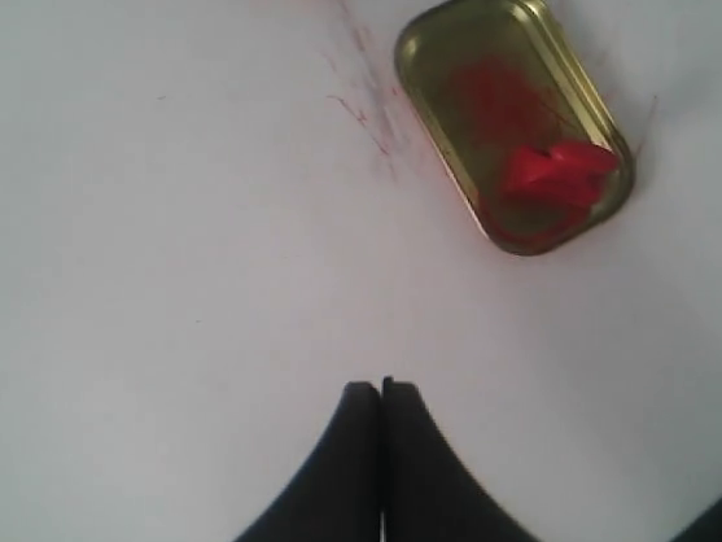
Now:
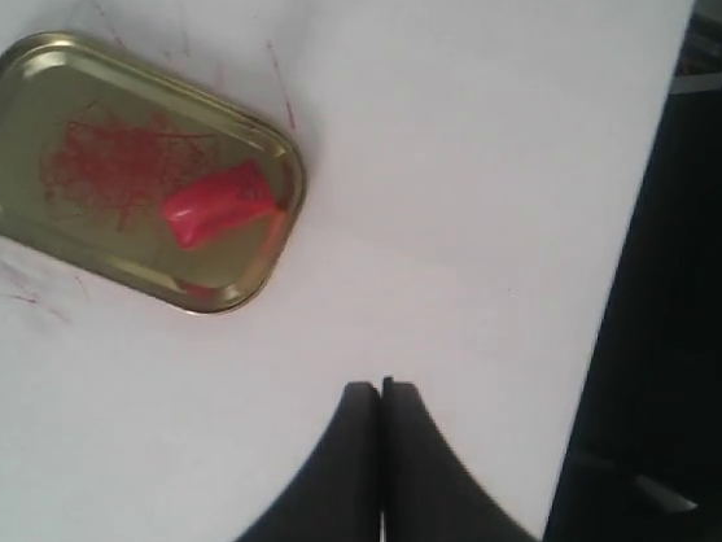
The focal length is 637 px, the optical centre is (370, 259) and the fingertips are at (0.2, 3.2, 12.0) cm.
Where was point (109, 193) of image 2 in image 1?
[483, 117]
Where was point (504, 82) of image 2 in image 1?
out of view
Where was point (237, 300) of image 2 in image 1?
[519, 249]
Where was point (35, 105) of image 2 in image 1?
[481, 30]
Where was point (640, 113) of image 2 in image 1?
out of view
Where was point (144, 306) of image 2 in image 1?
[450, 208]
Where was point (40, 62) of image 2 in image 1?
[506, 6]
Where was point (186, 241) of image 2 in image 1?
[513, 184]
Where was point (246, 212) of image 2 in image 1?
[570, 194]
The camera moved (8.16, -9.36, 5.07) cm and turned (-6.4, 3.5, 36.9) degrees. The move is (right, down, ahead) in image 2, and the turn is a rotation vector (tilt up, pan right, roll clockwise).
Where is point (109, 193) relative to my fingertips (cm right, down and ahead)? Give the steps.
Same point in image 1: (483, 117)
Lens distortion: small
Corrected for the turn = (483, 117) rotated by (6.4, -3.5, -36.9) degrees = (316, 17)
Parallax in x = 316 - 109 = 207 px
Pixels from centre = 316 - 370 = -54 px
Depth = (focal length · move right - pixels from centre · move ahead) / parallax = (637 · 8.16 - (-54) · 5.07) / 207 = (5197.92 - (-273.78)) / 207 = 5471.7 / 207 = 26.4 cm
Right of the camera = (x - centre x) · depth / focal length = (109 - 370) · 26.4 / 637 = -10.8 cm
Down from the camera = (y - centre y) · depth / focal length = (193 - 259) · 26.4 / 637 = -2.7 cm
Offset = (right, down, depth) - fingertips = (-10.8, -2.7, 26.4) - (0.2, 3.2, 12.0) = (-11.0, -5.9, 14.4) cm
Between the fingers? no
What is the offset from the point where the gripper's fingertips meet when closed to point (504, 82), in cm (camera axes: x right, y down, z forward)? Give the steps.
Same point in image 1: out of view, so can't triangulate
Estimated depth ≈ 28.2 cm
Right of the camera = (x - centre x) · depth / focal length = (504 - 370) · 28.2 / 637 = 5.9 cm
Down from the camera = (y - centre y) · depth / focal length = (82 - 259) · 28.2 / 637 = -7.8 cm
Offset = (right, down, depth) - fingertips = (5.9, -7.8, 28.2) - (0.2, 3.2, 12.0) = (5.7, -11.0, 16.2) cm
Between the fingers? no
